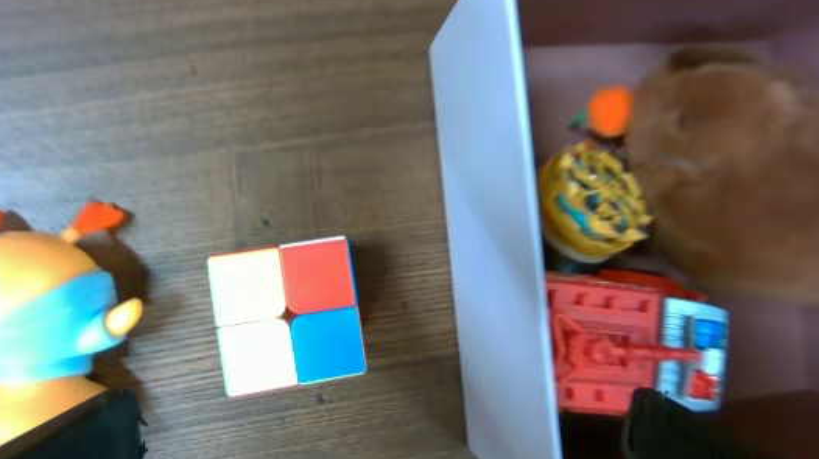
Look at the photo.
[request] how much to move the arm left or right and up or down so it lines up with the brown plush
[reply] 0.136 metres right, then 0.020 metres up
[request] teleop check: sideways distance from claw to the colourful cube at (282, 287)?
[reply] 0.036 metres left
[request] depth from camera for the brown plush
[reply] 0.183 metres
[request] Measured only along the gripper's pointing direction, how far away from the fingertips is the colourful cube at (282, 287)?
[reply] 0.082 metres
